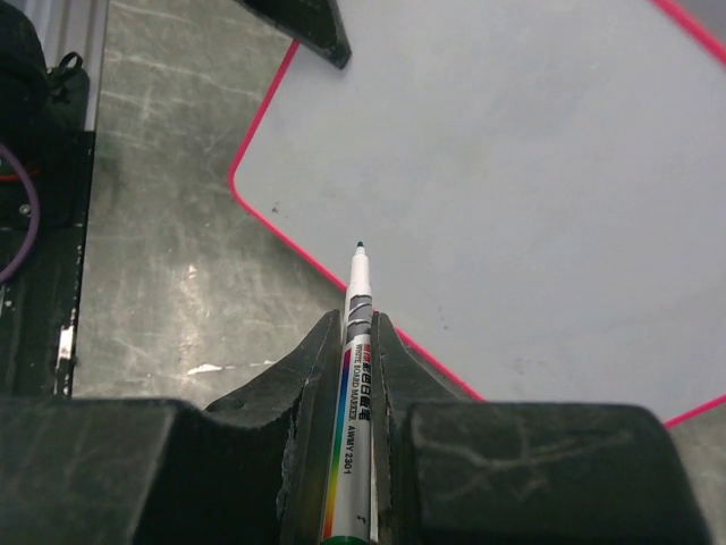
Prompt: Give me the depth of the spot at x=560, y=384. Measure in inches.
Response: Maybe 14.7in.

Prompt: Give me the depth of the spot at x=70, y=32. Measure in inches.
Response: Maybe 20.8in.

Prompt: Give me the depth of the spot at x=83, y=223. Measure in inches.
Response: Maybe 17.6in.

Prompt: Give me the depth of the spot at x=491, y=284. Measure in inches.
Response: Maybe 13.9in.

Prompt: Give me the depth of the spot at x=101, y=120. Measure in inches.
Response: Maybe 19.4in.

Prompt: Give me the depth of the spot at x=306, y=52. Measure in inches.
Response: Maybe 12.5in.

